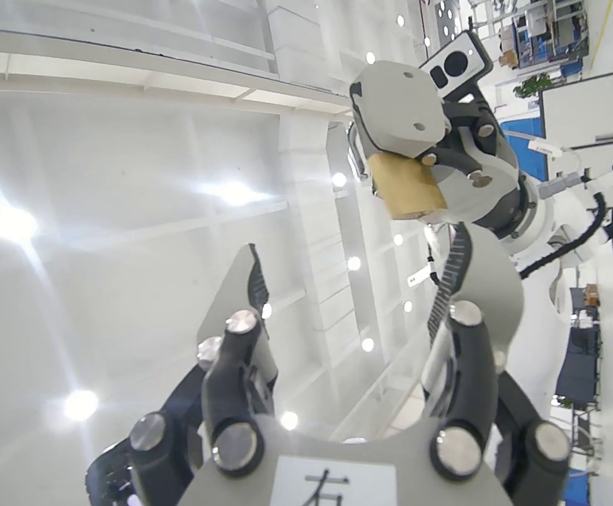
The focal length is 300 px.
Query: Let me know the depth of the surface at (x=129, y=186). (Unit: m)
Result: 2.90 metres.
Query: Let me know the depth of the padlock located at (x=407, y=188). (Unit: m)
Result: 0.15 metres.
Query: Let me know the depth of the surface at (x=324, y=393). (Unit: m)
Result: 4.33 metres.
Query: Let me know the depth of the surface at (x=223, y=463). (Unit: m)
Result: 0.07 metres.
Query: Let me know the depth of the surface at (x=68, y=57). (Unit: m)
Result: 2.03 metres.
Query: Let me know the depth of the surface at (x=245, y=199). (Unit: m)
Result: 3.59 metres.
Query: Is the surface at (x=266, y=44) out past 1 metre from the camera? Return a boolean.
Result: True
